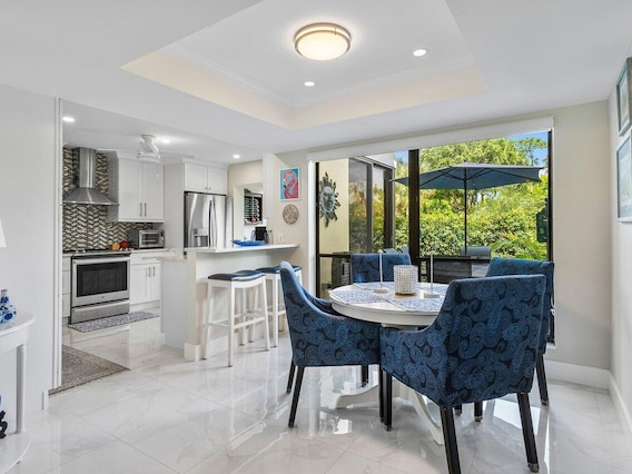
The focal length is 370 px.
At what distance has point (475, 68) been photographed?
8.76ft

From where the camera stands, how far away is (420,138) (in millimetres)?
3614

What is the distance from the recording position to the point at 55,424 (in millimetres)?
2321

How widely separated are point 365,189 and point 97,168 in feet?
13.0

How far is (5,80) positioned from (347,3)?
2.22 m

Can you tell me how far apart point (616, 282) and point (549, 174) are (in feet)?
3.42

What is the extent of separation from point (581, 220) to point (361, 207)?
7.91ft

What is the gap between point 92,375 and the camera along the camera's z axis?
306cm

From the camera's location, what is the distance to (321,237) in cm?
462

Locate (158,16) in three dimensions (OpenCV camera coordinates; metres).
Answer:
(-0.75, -1.05, 1.76)

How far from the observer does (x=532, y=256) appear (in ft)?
10.8

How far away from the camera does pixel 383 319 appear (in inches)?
79.4

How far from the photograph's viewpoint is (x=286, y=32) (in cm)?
236

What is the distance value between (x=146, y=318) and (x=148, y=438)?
3242mm

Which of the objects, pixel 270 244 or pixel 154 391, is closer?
pixel 154 391

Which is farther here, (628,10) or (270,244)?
(270,244)

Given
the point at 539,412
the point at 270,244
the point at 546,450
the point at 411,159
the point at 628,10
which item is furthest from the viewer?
the point at 270,244

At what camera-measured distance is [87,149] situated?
518 cm

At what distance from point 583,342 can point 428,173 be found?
78.1 inches

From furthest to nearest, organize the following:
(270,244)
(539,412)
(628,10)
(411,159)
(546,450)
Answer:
(270,244), (411,159), (539,412), (546,450), (628,10)

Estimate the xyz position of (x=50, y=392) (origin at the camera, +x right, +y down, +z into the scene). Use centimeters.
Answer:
(-195, 114, 274)

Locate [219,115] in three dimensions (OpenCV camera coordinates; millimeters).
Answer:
(-838, -1065, 3223)

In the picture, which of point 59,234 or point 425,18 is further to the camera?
point 59,234
